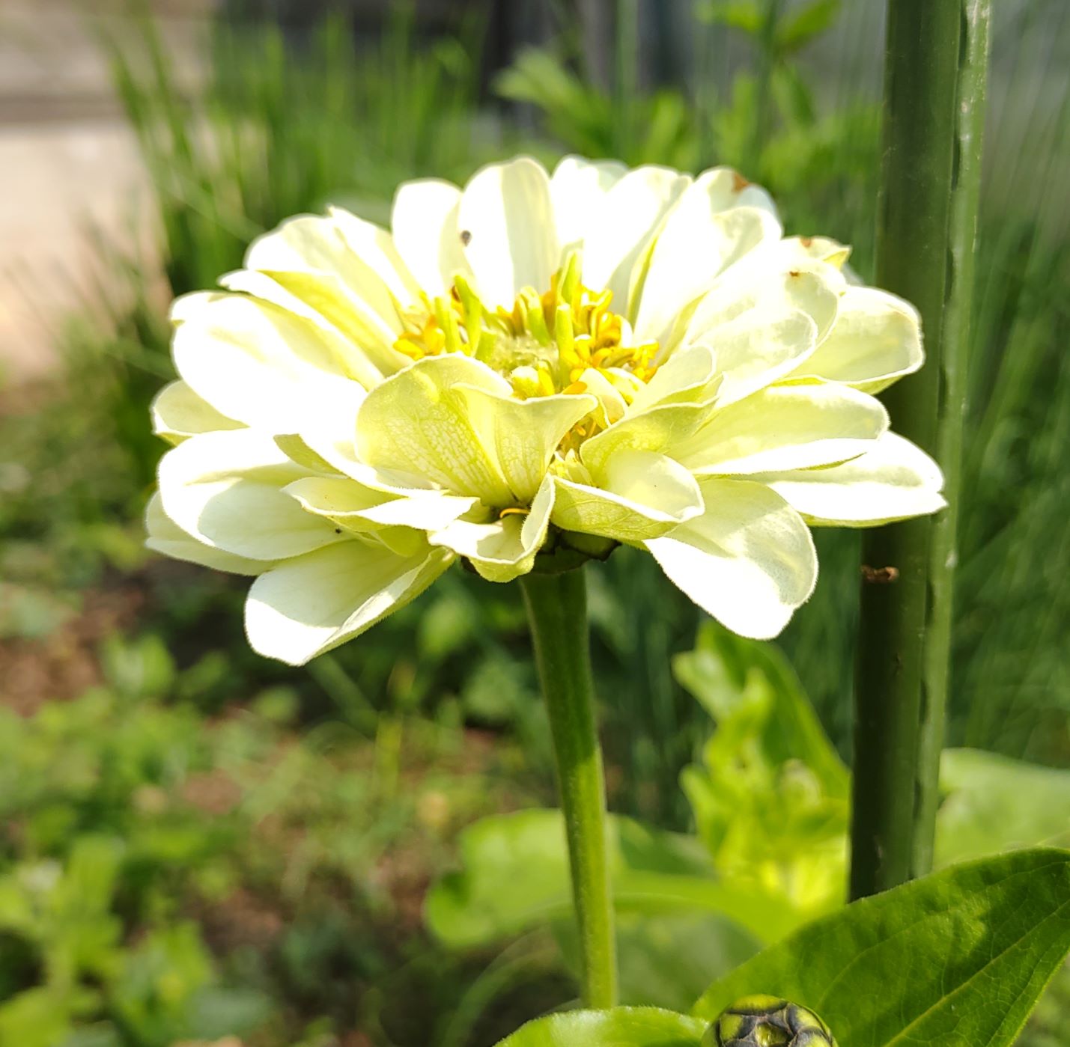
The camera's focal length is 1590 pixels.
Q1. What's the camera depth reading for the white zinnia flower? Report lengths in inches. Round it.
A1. 7 inches

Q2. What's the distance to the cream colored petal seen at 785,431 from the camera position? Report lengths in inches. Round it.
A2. 7 inches

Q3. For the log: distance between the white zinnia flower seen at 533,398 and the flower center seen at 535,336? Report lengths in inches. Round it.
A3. 1 inch

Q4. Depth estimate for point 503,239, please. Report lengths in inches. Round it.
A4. 8 inches

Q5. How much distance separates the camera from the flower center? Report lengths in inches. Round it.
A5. 8 inches

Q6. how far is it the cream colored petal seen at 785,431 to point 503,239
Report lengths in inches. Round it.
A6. 2 inches

